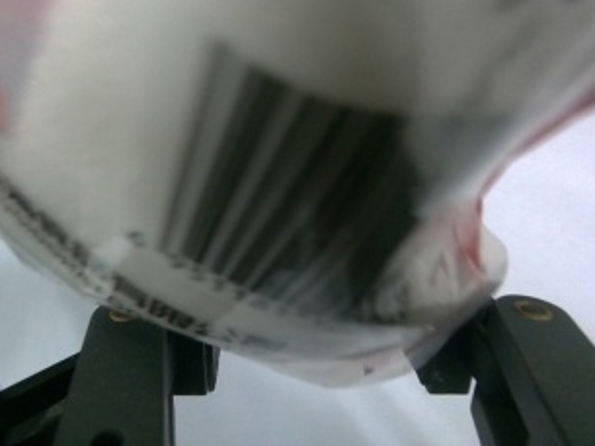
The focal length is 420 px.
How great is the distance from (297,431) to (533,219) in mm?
123

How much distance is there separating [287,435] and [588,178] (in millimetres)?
156

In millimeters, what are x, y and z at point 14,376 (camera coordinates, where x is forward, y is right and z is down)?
(191, -134, 73)

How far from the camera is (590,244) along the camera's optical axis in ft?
0.53

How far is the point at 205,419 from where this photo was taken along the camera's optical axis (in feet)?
0.51

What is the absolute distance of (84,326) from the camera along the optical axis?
7.80 inches

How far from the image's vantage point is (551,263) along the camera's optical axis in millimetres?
161

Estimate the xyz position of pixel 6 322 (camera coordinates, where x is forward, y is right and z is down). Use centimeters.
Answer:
(21.5, -15.5, 5.3)

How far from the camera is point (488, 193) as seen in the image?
18.8cm

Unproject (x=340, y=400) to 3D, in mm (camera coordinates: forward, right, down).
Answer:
(149, 15, 62)

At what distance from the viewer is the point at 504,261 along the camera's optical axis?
0.544ft

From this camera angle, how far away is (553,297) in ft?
0.50

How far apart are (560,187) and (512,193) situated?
1.8cm

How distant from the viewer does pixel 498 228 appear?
176 millimetres

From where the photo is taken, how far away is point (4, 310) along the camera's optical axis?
221 mm
